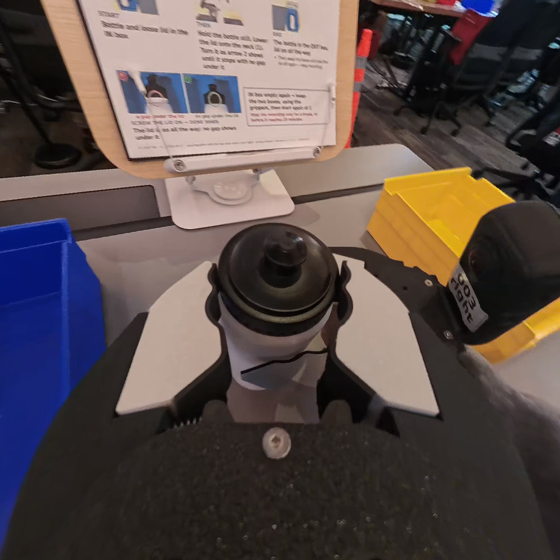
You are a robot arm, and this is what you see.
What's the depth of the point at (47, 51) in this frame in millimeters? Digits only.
1032
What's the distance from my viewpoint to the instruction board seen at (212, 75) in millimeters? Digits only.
269
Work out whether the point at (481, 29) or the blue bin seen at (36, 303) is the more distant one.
point at (481, 29)
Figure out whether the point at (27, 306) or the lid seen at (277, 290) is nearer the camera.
lid seen at (277, 290)
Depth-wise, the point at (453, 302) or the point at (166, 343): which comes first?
point at (166, 343)
